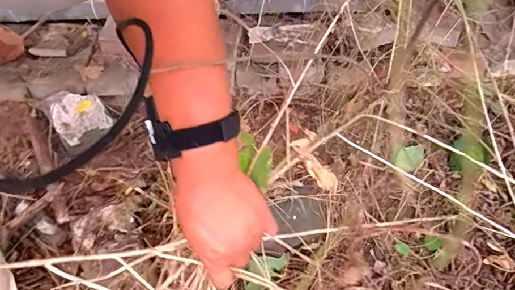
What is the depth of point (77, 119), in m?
0.89
